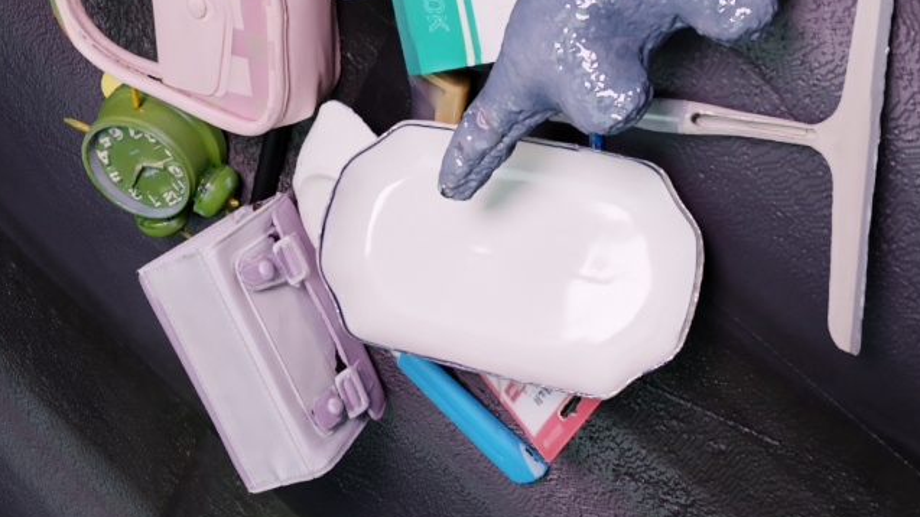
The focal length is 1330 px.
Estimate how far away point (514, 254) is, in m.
0.878
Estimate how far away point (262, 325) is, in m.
0.995
